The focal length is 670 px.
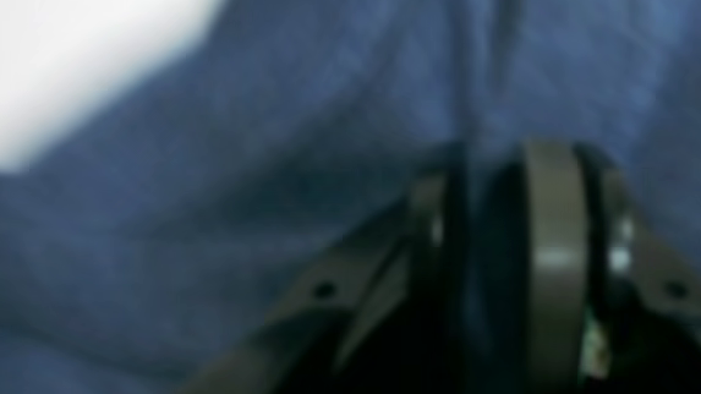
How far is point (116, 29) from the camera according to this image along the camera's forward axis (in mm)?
178

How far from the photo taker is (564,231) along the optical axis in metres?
0.088

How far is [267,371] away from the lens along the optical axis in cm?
7.3

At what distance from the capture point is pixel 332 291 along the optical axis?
0.294 ft

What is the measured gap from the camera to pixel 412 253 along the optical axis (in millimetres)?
92

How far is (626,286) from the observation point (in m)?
0.082

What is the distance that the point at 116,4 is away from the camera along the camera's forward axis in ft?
0.595

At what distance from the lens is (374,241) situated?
0.318ft
